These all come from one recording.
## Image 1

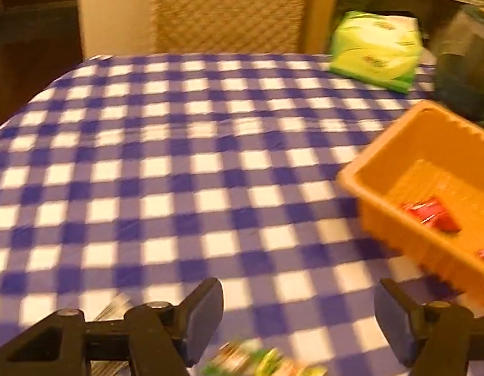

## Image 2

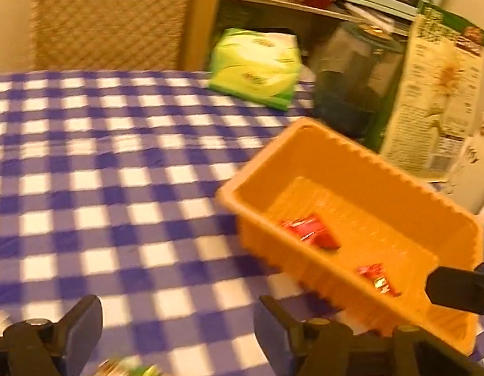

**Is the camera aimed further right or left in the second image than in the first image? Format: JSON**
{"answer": "right"}

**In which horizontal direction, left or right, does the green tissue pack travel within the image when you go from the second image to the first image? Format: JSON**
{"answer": "right"}

